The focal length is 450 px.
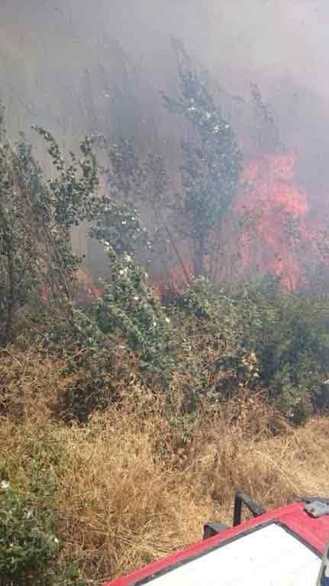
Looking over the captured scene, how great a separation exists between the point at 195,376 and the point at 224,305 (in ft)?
6.85

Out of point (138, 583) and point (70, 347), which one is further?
point (70, 347)

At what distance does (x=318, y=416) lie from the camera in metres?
6.71

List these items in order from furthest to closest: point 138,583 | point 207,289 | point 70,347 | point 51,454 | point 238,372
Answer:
point 207,289, point 238,372, point 70,347, point 51,454, point 138,583

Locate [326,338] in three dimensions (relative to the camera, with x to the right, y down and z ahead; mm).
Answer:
(2529, 704, 6996)

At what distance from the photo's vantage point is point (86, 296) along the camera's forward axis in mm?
9320

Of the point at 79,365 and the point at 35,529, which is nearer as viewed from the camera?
the point at 35,529

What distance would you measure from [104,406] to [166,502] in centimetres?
131

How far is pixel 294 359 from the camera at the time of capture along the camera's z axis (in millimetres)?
6953

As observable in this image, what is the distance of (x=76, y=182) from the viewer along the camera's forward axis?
891 cm

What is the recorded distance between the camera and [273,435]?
5.77m

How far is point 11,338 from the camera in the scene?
6180mm

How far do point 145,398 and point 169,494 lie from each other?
3.32 feet

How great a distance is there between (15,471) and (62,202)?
6190 mm

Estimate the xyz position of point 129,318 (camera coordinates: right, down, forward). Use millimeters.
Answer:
(-424, 313, 5406)

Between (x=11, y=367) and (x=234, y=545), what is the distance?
331 centimetres

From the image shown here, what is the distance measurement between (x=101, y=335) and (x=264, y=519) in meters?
3.44

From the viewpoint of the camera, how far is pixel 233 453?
4348mm

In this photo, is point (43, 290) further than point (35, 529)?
Yes

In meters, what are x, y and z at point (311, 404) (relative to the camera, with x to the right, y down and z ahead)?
(2.16, 1.64, 6.57)

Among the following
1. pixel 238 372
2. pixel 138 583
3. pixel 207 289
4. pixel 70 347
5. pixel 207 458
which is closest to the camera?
pixel 138 583

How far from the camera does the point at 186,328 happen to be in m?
6.20

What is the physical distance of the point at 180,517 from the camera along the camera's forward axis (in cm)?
348
